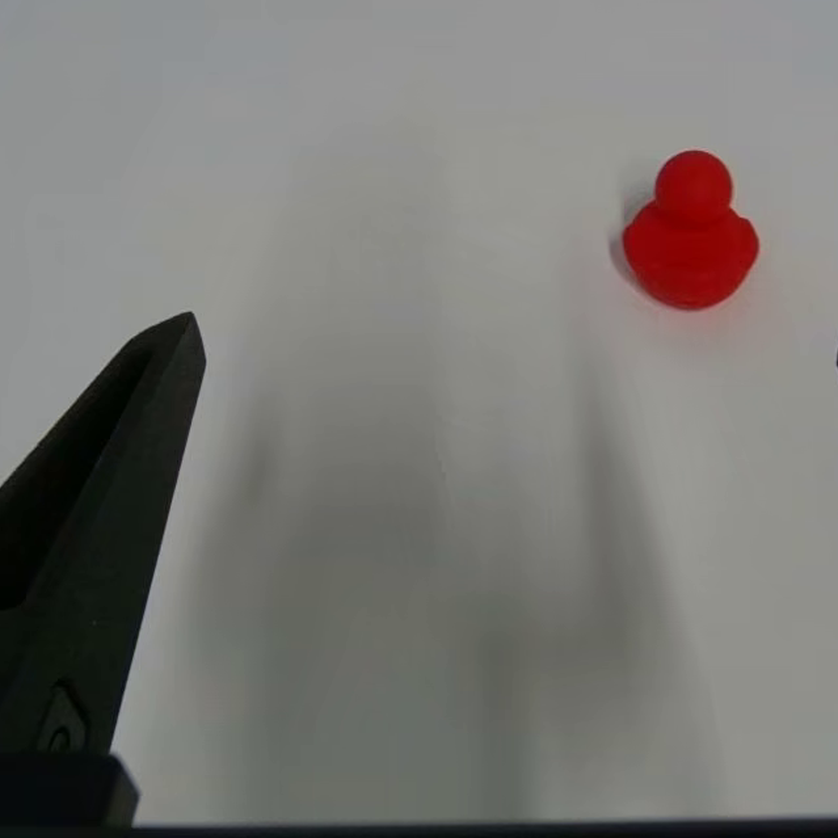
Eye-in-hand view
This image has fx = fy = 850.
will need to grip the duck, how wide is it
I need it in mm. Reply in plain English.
The real width of the duck is roughly 42 mm.

